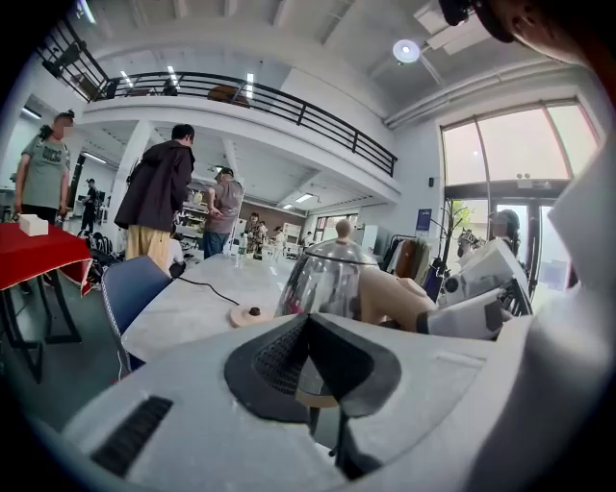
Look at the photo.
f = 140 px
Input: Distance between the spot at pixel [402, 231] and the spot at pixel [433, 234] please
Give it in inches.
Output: about 28.2 in
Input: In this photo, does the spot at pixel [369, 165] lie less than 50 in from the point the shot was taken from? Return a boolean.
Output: false
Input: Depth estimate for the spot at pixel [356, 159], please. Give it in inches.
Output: about 99.2 in
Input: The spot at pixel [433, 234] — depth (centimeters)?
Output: about 230.5 cm
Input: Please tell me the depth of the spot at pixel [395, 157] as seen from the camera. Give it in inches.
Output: about 126.0 in
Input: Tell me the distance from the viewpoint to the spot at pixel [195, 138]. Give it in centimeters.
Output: about 228.3 cm
